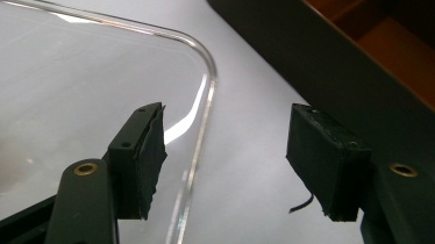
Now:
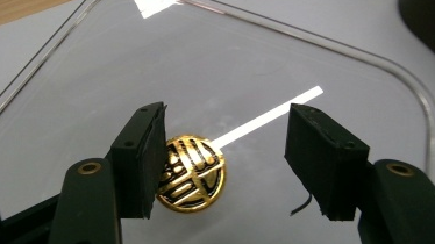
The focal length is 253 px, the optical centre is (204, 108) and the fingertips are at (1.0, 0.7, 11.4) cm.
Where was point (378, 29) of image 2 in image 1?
[180, 7]
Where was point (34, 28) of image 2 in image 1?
out of view
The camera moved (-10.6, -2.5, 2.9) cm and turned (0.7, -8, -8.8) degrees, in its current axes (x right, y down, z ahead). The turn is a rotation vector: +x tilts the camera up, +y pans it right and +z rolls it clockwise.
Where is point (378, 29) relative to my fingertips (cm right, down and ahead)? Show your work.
In image 1: (180, 7)
Lens distortion: small
With the camera's turn undone = (180, 7) rotated by (-0.7, 8, 8.8) degrees = (231, 11)
Disparity in x = 231 - 378 = -147 px
Pixels from centre = 231 - 204 = 27 px
Depth = (focal length * move right - pixels from centre * move ahead) / disparity = (253 * (-10.6) - 27 * 2.9) / (-147) = (-2681.8 - 78.3) / (-147) = -2760.1 / (-147) = 18.8 cm
Right of the camera = (x - centre x) * depth / focal length = (378 - 204) * 18.8 / 253 = 12.9 cm
Down from the camera = (y - centre y) * depth / focal length = (29 - 108) * 18.8 / 253 = -5.9 cm
From the fingertips = (right, down, depth) - fingertips = (12.9, -5.9, 18.8) - (1.0, 0.7, 11.4) = (11.9, -6.6, 7.4) cm
Between the fingers? no
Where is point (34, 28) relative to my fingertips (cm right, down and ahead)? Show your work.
In image 1: out of view, so can't triangulate
Estimated depth: about 18.3 cm
Right of the camera: about -12.5 cm
Down from the camera: about -5.8 cm
From the fingertips = (right, down, depth) - fingertips = (-12.5, -5.8, 18.3) - (1.0, 0.7, 11.4) = (-13.5, -6.5, 6.9) cm
Between the fingers? no
